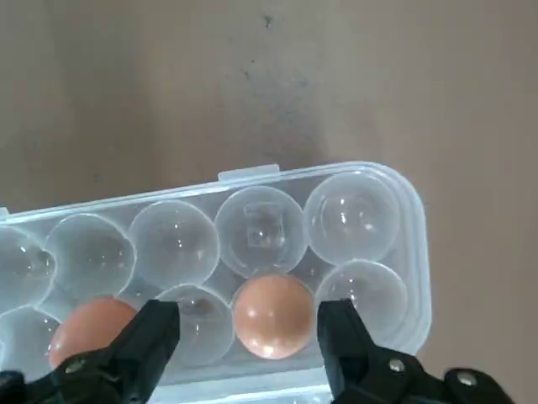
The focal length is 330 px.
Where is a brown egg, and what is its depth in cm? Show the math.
Pixel: (273, 309)
Edge pixels: (270, 275), (278, 358)
Apparent span = √((278 − 270)² + (358 − 275)²) = 83 px
Physical span ≈ 4.0 cm
Depth = focal length × physical span ÷ apparent span = 330 × 4.0 ÷ 83 = 15.9 cm
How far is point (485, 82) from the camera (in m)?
0.18
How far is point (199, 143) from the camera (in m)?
0.19
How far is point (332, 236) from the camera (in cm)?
18.1
